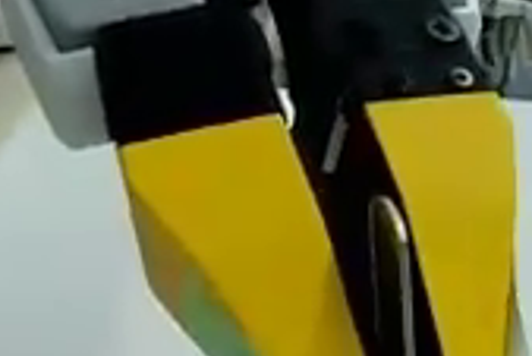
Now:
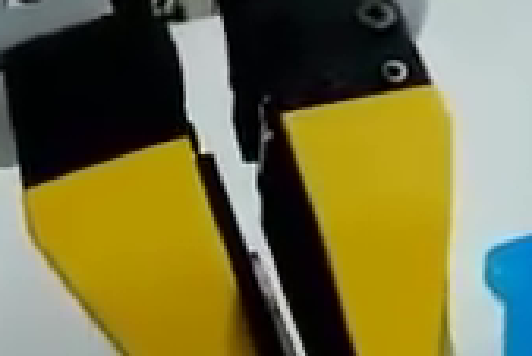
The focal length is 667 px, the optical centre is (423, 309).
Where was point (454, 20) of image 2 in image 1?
hidden
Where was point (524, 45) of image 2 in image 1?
hidden
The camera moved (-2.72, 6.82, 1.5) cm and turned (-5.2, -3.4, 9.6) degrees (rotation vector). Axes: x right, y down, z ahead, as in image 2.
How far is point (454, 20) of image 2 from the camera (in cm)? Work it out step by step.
In image 1: hidden, so can't triangulate
Estimated depth ≈ 63.5 cm
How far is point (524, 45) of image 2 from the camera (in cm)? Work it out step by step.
In image 1: hidden, so can't triangulate
Estimated depth ≈ 55.2 cm
